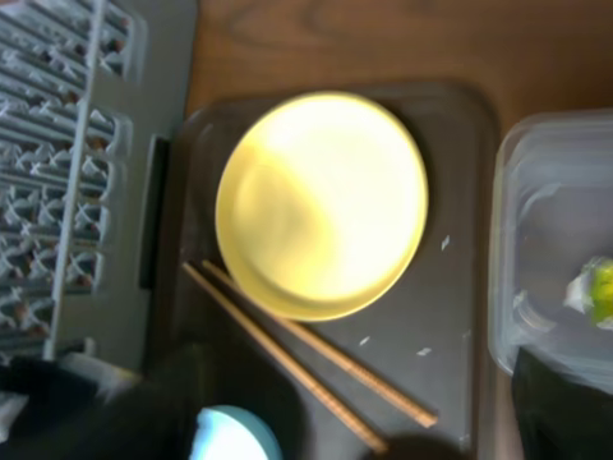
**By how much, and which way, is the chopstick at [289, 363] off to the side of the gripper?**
Left by 5.4 cm

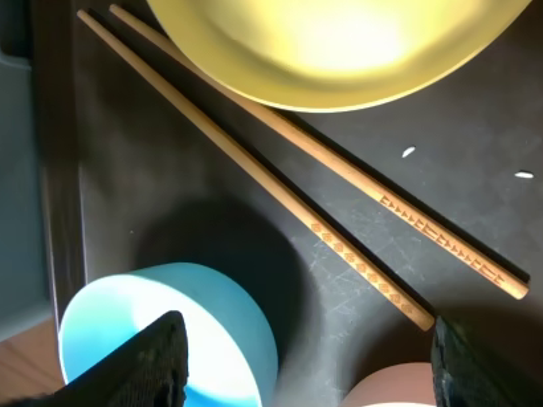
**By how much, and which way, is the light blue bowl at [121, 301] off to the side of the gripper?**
Left by 10.6 cm

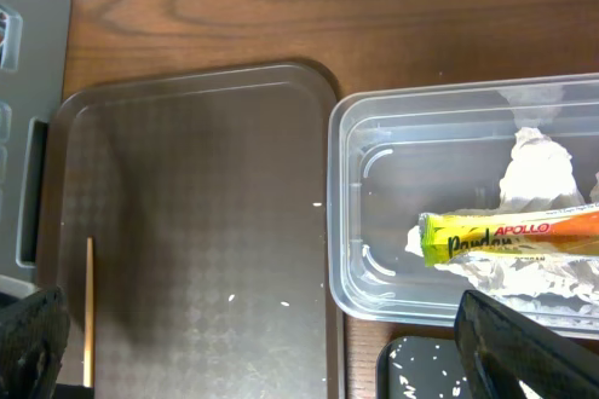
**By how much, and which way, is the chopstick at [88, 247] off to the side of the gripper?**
Left by 17.0 cm

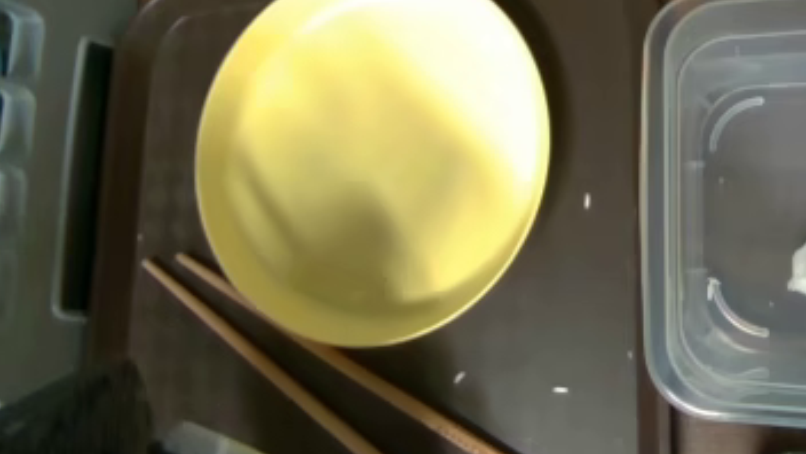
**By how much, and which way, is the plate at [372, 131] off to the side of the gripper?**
Left by 6.9 cm

